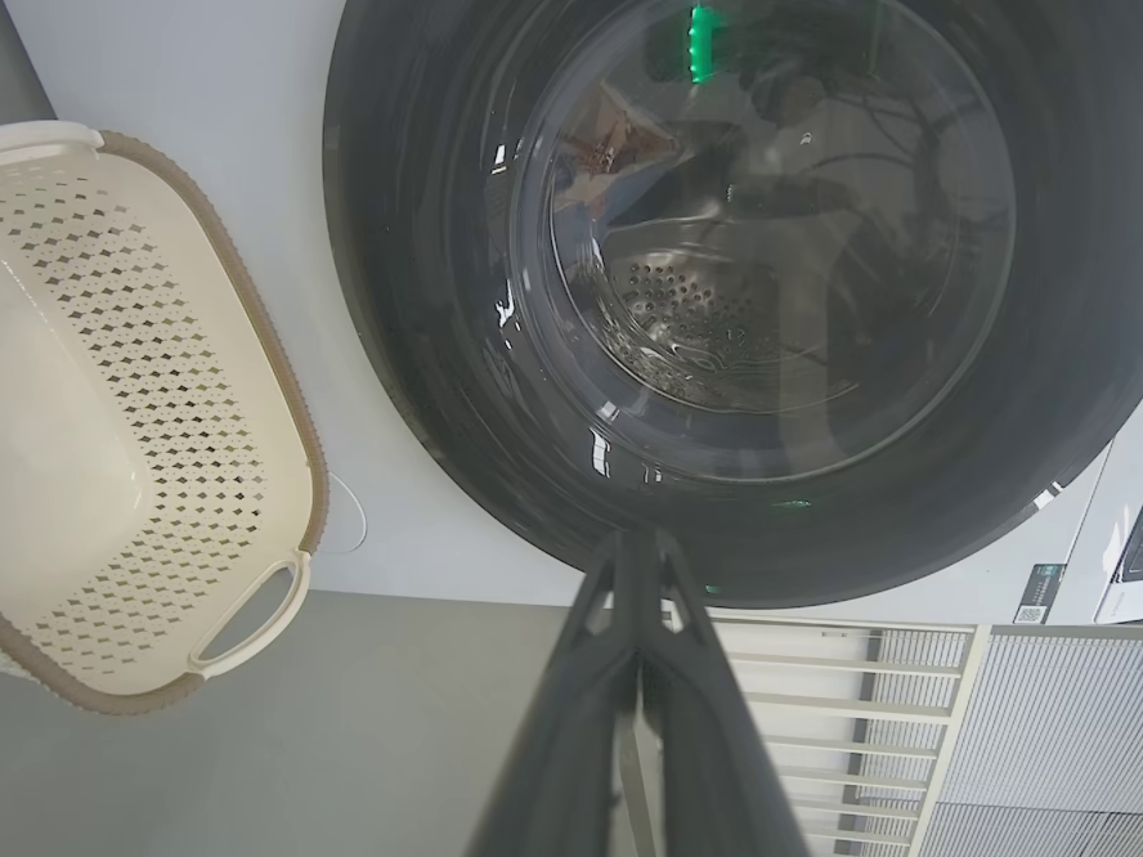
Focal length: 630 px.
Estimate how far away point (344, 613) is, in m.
0.652
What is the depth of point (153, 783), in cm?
43.6
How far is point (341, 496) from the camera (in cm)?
48.9
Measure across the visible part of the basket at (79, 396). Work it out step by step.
Physical size ~ 27.2 cm
Edge pixels: (79, 125), (79, 704)
Apparent size = 704 - 125 = 579 px
